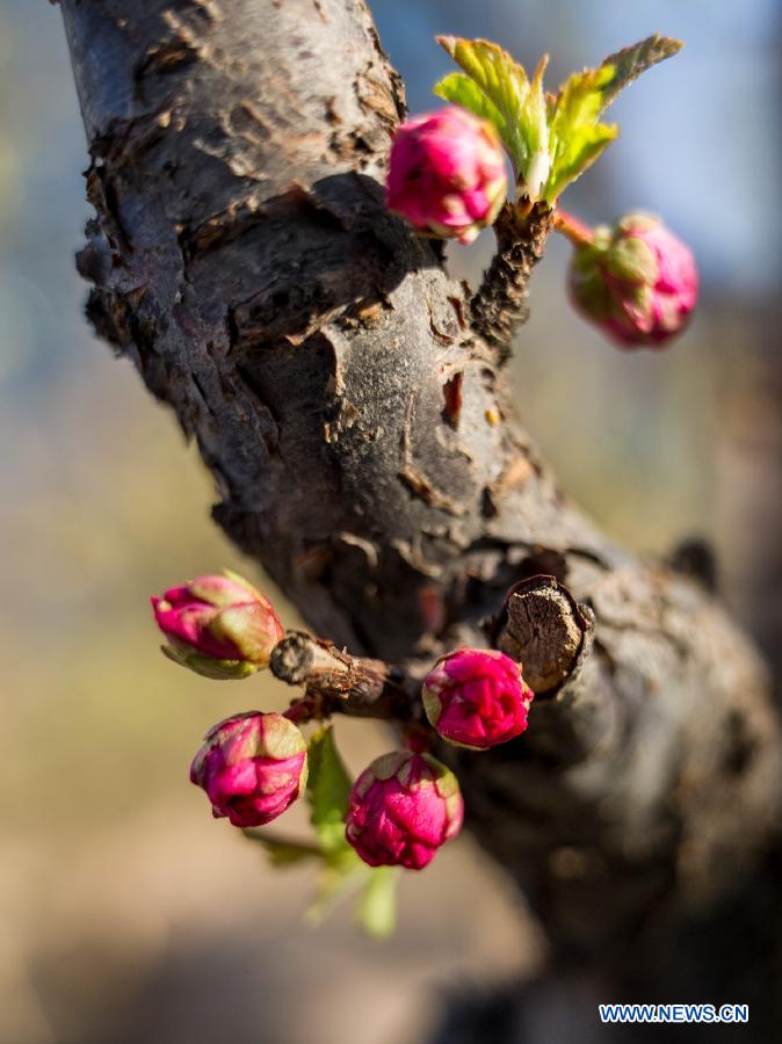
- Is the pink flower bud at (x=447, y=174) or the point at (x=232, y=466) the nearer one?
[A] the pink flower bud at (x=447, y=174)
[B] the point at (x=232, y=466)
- [A]
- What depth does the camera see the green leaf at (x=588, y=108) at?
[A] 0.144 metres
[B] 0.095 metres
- [B]
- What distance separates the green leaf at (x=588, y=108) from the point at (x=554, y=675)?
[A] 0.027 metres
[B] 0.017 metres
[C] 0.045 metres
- [C]
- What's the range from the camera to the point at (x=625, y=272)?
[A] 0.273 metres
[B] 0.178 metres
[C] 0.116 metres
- [C]
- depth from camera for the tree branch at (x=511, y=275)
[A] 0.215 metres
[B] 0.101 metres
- [B]
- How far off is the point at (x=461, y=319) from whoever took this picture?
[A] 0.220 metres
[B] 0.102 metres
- [B]
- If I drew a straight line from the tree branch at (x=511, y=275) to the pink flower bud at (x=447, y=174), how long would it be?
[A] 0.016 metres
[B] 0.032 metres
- [A]
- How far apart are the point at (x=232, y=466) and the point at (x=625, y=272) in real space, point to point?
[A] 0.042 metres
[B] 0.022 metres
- [A]
